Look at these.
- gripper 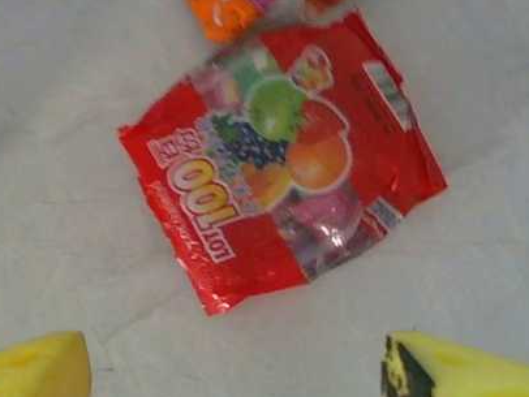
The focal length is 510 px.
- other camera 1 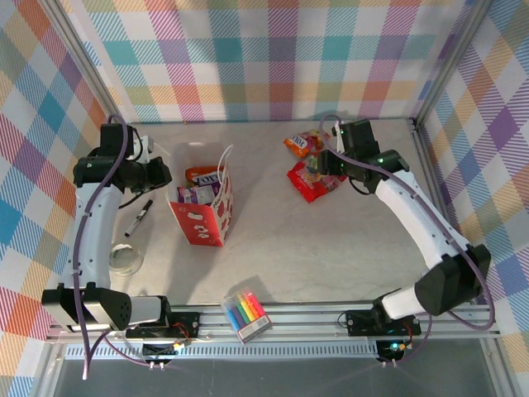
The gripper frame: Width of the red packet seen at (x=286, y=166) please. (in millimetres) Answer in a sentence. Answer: The physical width of the red packet seen at (x=286, y=166) comes out to 163mm.
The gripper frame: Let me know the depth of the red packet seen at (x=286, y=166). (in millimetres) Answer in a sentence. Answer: From the look of it, the red packet seen at (x=286, y=166) is 293mm from the camera.
